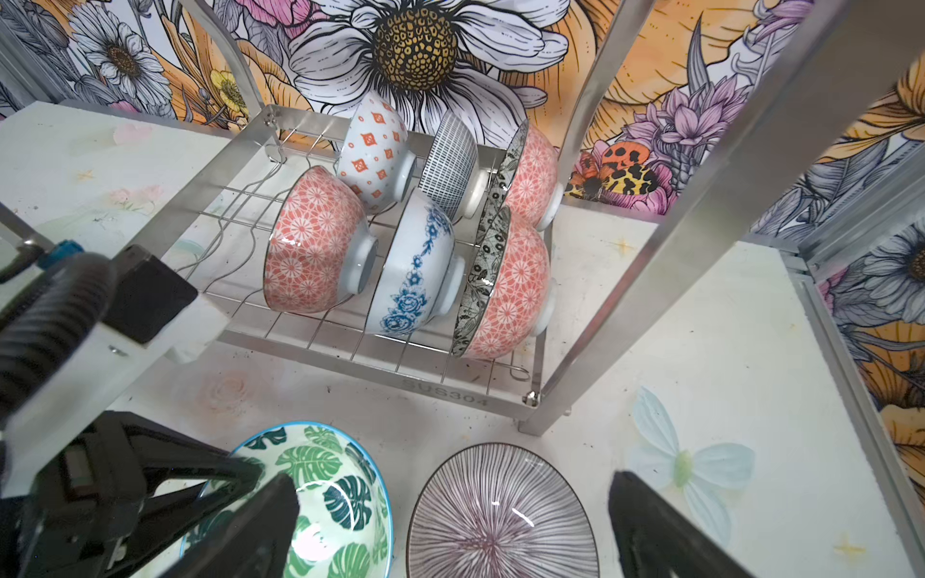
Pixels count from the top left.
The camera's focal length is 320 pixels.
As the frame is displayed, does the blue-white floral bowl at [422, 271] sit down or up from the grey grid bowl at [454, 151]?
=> Down.
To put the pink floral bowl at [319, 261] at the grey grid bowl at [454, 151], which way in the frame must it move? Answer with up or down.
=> Up.
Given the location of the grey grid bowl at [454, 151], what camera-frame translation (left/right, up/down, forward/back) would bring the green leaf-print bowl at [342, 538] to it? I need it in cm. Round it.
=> 8 cm to the right, then 28 cm up, then 6 cm forward.
